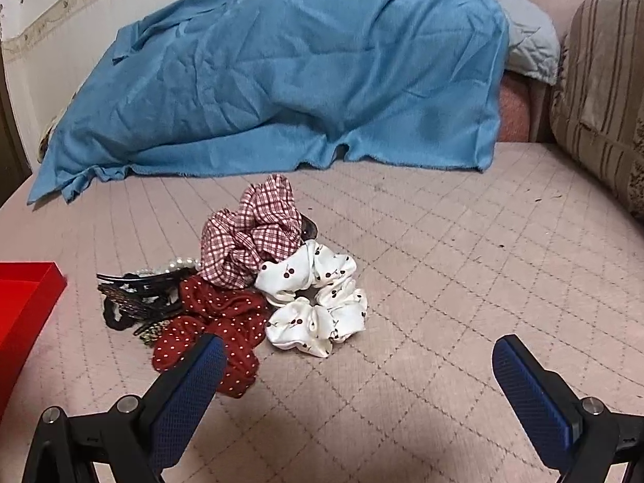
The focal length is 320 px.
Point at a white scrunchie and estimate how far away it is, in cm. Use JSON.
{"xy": [300, 324], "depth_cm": 19.9}
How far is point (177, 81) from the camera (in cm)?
42.0
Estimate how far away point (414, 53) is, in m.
0.424
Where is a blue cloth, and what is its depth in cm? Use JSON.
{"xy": [366, 53], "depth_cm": 41.5}
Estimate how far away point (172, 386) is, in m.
0.071
